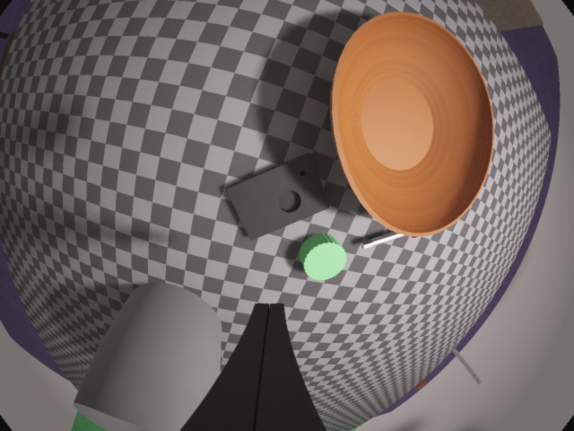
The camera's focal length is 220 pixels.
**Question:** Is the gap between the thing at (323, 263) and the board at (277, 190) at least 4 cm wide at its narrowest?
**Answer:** no

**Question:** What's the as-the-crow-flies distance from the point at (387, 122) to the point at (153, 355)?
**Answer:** 26 cm

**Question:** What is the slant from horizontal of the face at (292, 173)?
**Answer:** 0 deg

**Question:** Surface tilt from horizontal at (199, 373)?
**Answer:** 90 deg

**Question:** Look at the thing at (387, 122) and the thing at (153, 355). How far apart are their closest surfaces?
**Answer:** 17 cm

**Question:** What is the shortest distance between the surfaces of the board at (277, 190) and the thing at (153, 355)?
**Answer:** 9 cm

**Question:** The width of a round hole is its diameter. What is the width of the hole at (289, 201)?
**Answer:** 2 cm

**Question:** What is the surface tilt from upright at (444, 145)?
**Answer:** 51 deg

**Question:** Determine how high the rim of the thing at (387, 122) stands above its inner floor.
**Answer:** 5 cm

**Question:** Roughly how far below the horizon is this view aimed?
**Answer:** 68 deg

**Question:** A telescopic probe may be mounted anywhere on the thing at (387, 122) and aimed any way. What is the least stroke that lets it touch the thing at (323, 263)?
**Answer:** 4 cm

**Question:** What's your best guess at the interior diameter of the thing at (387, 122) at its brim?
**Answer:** 17 cm

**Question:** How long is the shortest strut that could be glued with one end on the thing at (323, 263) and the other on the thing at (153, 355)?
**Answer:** 11 cm

